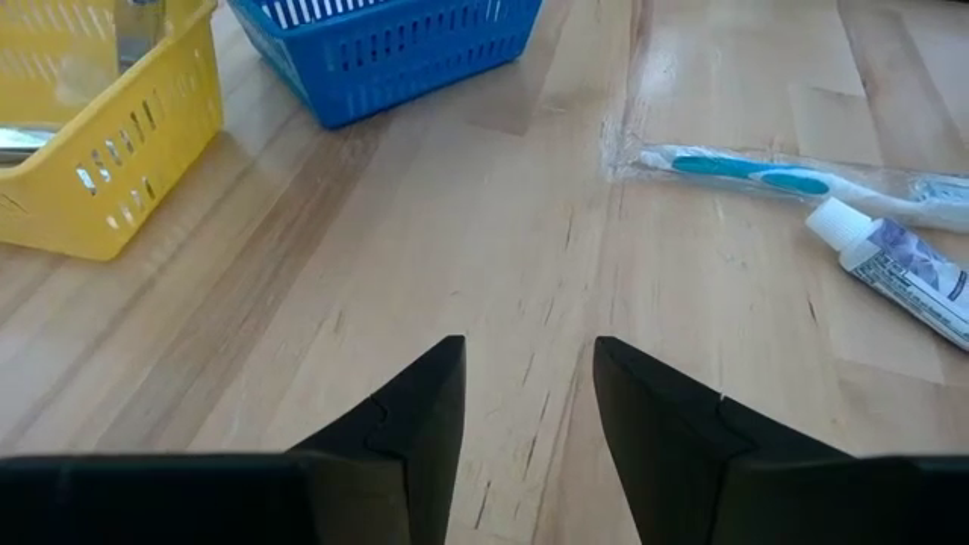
Taking the gripper as zero, is the white tube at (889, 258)'s sideways error toward the camera's right or left?
[A] right
[B] left
A

Pushing the yellow basket at (82, 194) leftward: does that bring it nearer the image centre?
[A] yes
[B] no
B

In the picture, is moving to the white tube from the centre a move away from or towards the left edge?
[A] away from
[B] towards
A

